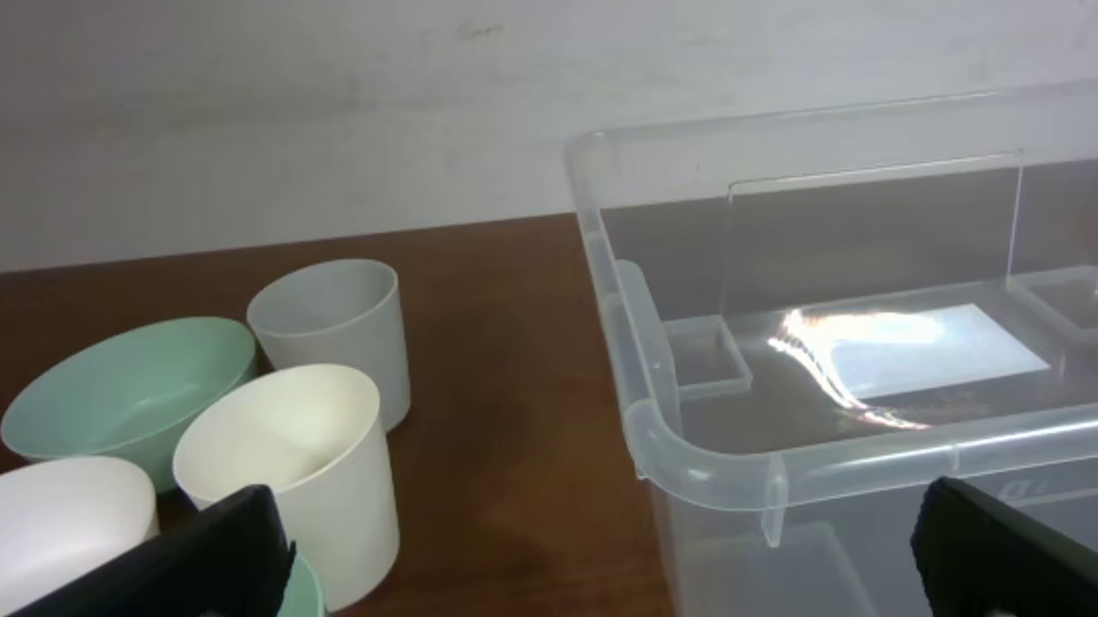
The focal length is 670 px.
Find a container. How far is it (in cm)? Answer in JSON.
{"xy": [921, 299], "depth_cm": 44.7}
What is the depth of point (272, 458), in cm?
28.9
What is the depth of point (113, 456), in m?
0.313
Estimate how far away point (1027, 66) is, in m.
0.604
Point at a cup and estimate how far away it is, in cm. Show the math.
Pixel: (354, 323)
Endpoints: (268, 355), (402, 341)
Apparent size = √((402 − 268)² + (355 − 341)²) = 135 px
True size ≈ 6.5 cm
Depth = focal length × true size ÷ apparent size = 670 × 6.5 ÷ 135 = 32.3 cm
